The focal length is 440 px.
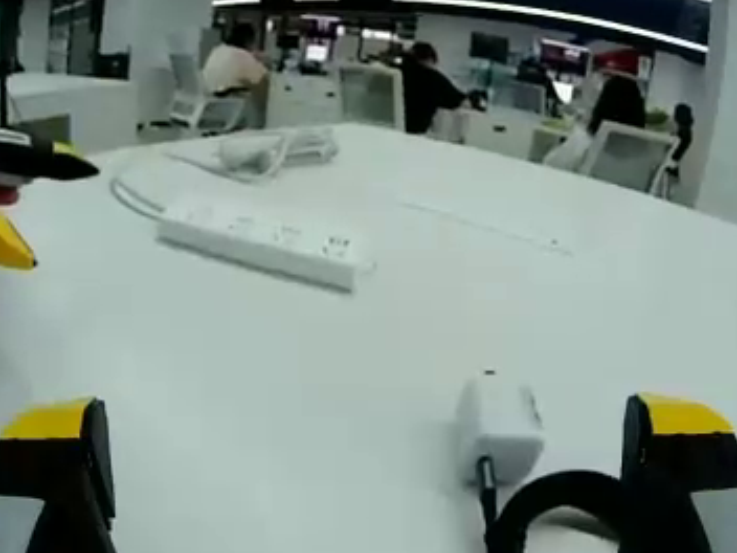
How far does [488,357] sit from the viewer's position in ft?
1.025

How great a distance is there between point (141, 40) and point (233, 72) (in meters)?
1.869

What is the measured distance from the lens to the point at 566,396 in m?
0.275

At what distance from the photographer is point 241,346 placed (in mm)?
290

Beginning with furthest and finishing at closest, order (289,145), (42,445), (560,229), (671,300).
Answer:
(289,145)
(560,229)
(671,300)
(42,445)

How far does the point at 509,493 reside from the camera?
0.202 m

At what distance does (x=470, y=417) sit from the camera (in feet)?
0.670

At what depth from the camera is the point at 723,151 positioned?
207.9cm

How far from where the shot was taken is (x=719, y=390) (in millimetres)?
274

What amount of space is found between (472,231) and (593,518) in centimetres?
40.1

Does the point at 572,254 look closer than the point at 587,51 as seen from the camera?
Yes

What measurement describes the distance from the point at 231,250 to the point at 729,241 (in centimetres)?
87.1

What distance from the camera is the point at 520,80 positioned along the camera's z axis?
4532mm

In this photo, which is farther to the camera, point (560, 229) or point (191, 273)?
point (560, 229)

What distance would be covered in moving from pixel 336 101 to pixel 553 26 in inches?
143.79

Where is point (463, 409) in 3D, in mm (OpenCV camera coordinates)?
(48, 69, 218)

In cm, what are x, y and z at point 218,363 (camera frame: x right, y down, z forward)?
(-9.5, 5.8, 26.9)

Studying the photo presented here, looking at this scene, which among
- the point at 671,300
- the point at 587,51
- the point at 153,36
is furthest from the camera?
the point at 587,51

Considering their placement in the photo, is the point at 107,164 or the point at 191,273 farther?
the point at 107,164

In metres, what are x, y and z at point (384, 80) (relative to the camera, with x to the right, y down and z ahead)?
(0.084, -1.032, 2.178)

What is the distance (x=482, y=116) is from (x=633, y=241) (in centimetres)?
204.1

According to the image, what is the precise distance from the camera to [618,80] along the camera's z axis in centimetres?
155.1

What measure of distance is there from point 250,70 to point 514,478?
333.8 cm
